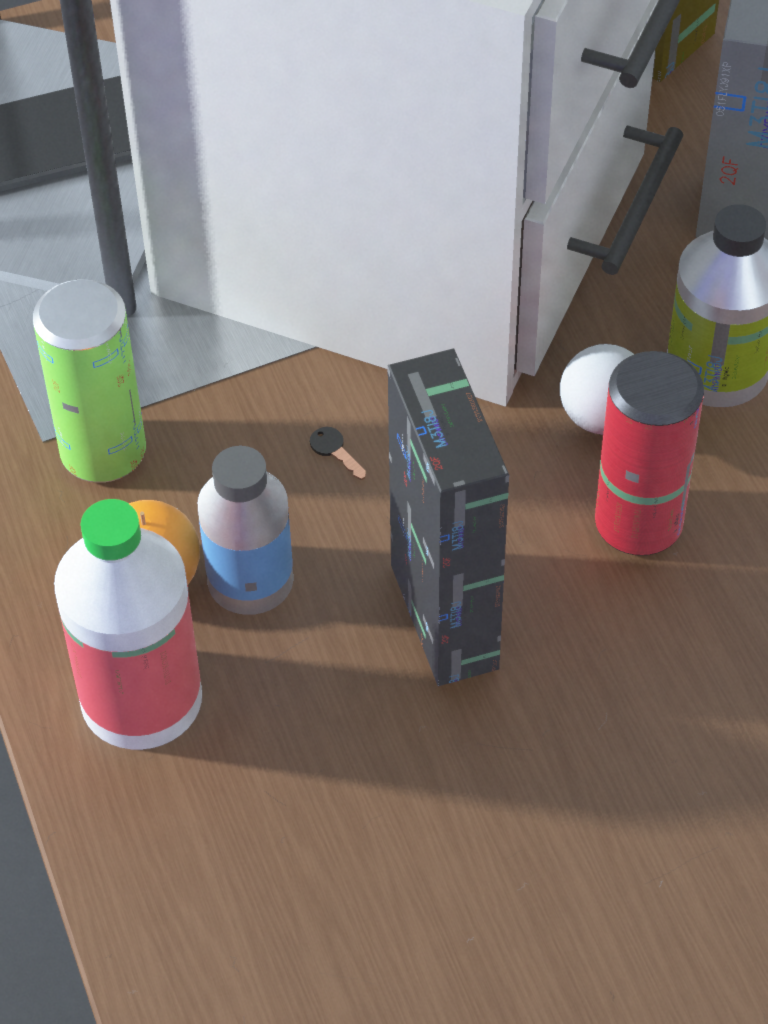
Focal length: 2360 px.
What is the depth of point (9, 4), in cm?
259.1
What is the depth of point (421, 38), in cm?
125.3
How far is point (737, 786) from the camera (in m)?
1.313
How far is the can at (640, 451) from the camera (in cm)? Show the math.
True size ≈ 5.2 cm
Edges: (602, 446), (693, 459)
Size in pixels = √((693 − 602)² + (459 − 446)²) = 92 px
Distance from the camera = focal length × true size / size in pixels = 2360 × 5.2 / 92 = 133.4 cm
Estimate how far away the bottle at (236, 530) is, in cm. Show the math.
True size ≈ 5.0 cm
Edges: (201, 534), (289, 526)
Size in pixels = √((289 − 201)² + (534 − 526)²) = 88 px
Distance from the camera = focal length × true size / size in pixels = 2360 × 5.0 / 88 = 134.1 cm
